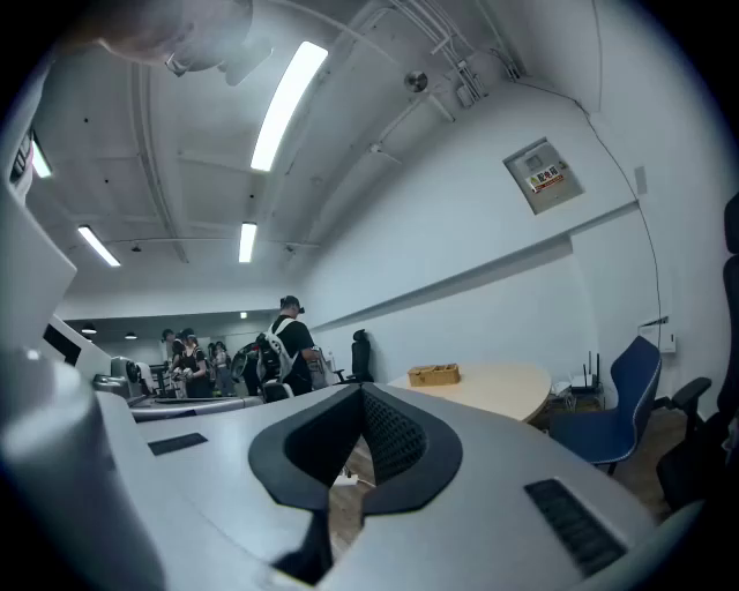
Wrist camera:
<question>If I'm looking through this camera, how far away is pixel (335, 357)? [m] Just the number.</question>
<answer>3.33</answer>
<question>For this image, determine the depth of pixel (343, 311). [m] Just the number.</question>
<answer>2.77</answer>
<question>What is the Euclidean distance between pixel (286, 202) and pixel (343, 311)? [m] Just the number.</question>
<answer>1.90</answer>
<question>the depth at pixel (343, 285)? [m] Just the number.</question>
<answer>2.73</answer>
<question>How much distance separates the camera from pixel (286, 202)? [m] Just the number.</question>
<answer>2.29</answer>
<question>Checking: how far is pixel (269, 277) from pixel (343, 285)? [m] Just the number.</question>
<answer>2.13</answer>
